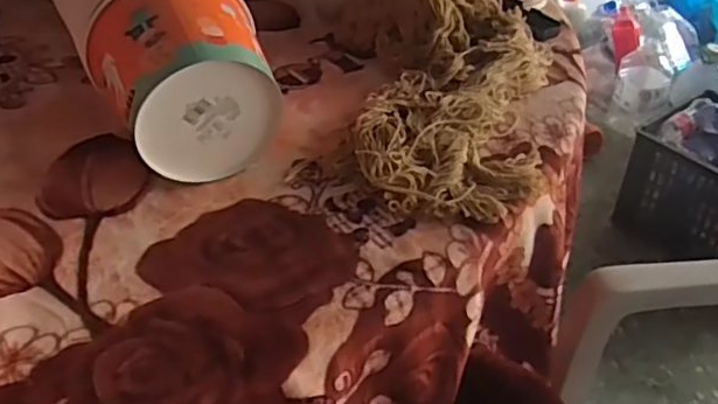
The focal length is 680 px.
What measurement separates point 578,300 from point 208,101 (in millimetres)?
491

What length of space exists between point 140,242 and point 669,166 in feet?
4.393

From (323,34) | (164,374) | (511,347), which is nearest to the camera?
(164,374)

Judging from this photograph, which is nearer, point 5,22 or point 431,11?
point 431,11

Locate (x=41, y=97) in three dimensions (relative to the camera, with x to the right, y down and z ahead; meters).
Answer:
(-0.345, -0.115, 0.759)

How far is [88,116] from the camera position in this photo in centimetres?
72.1

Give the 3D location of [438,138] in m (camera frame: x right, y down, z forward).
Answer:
(0.077, -0.062, 0.649)

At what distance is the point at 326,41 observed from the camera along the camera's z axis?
34.37 inches

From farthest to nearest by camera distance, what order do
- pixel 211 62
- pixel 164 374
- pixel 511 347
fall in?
pixel 511 347 > pixel 211 62 > pixel 164 374

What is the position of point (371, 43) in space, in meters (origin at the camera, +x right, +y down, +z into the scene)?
(0.016, -0.196, 0.827)

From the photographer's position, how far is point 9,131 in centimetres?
71.0

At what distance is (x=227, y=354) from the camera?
491mm

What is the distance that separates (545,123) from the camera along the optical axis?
2.377 feet

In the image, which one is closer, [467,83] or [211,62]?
[211,62]

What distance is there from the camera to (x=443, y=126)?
65.8 centimetres

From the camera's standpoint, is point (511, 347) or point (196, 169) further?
point (511, 347)

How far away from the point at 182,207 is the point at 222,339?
163 millimetres

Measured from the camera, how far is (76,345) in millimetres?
498

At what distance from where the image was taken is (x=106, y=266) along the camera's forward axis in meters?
0.559

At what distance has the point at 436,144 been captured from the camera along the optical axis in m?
0.644

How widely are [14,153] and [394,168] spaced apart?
1.224 ft

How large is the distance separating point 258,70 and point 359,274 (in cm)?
20.0

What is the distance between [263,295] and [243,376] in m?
0.068
